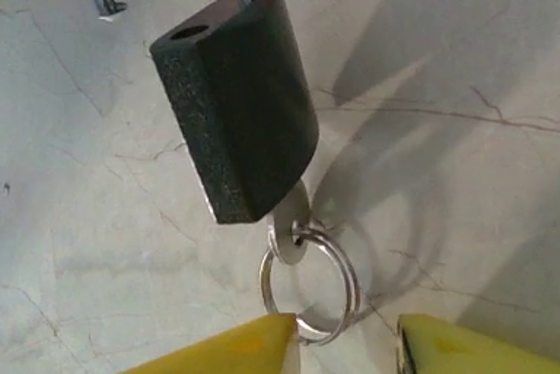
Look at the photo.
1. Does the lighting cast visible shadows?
Yes
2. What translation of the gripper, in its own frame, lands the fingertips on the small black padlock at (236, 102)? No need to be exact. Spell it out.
left: fifteen millimetres, up: forty-one millimetres, forward: four millimetres
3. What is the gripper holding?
The jaws are open and don't appear to be gripping anything, though one tip overlaps the metal ring in view.
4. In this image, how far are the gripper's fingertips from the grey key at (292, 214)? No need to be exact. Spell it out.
twenty-five millimetres
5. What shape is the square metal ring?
Round
